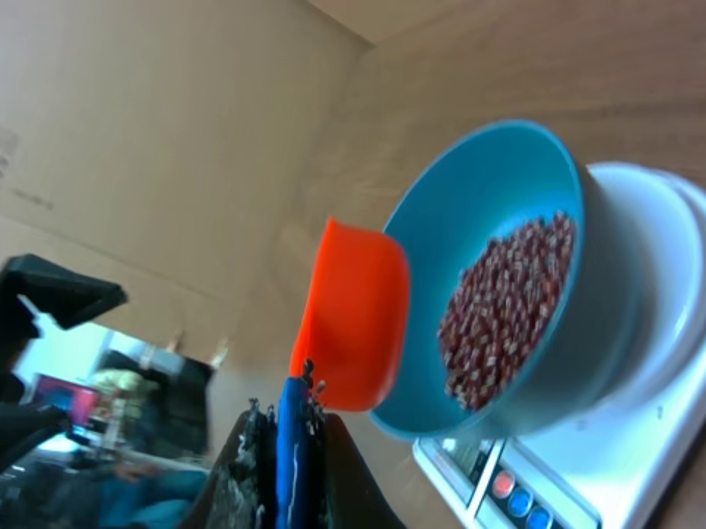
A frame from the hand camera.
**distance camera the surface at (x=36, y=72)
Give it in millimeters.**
It's roughly 791 mm from the lens.

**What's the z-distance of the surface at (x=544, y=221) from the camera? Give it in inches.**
Depth: 11.2 in.

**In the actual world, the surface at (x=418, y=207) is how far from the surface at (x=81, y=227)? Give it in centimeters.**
Roughly 81.5 cm in a straight line.

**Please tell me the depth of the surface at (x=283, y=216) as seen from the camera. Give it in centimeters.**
About 101.5 cm.

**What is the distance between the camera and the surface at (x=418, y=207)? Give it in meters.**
It's about 0.319 m away.

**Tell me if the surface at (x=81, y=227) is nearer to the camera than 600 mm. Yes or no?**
no

